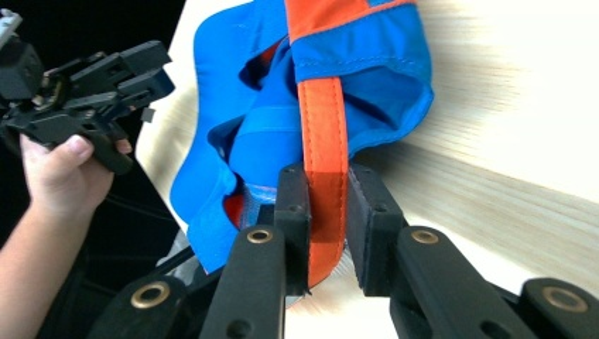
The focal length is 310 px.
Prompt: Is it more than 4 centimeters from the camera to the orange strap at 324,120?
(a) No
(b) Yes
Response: b

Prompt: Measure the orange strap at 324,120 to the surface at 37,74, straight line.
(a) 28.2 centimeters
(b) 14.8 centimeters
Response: a

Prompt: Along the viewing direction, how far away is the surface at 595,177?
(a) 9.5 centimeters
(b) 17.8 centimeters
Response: a

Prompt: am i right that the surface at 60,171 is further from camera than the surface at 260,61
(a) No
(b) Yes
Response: b

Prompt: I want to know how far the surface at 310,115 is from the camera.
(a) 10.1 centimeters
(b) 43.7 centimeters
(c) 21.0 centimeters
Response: a

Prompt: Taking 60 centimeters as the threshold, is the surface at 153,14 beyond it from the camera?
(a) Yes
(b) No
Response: a

